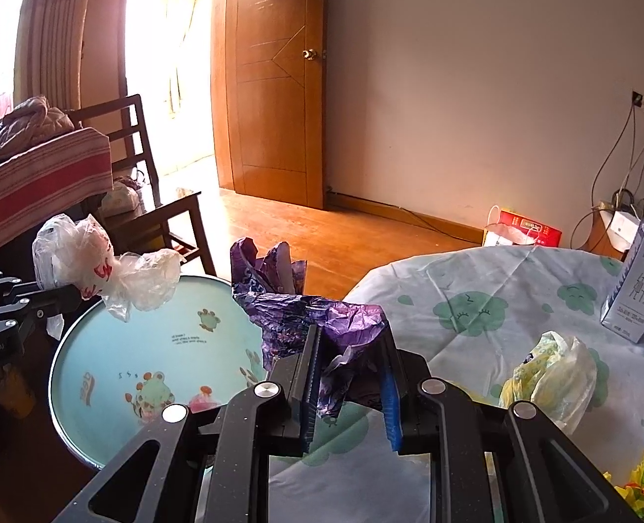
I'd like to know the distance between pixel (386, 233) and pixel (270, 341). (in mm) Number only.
1606
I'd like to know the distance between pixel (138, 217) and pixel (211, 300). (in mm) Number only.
759
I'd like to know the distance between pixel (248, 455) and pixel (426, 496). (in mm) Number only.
124
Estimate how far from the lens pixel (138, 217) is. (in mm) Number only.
867
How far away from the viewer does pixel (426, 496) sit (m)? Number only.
0.118
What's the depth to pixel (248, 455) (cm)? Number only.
5.5
